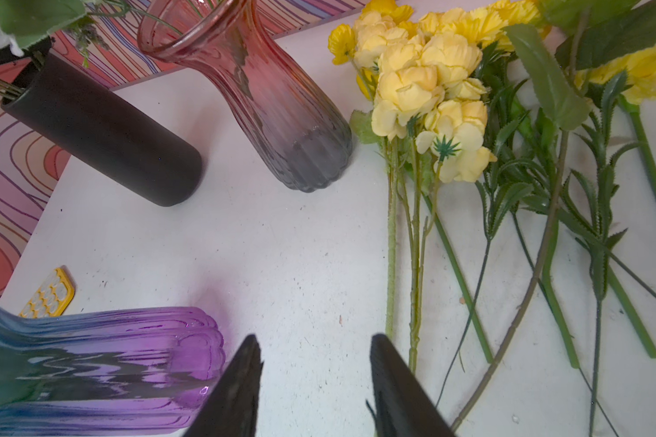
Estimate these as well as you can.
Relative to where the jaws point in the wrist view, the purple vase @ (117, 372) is 5.6 in down.
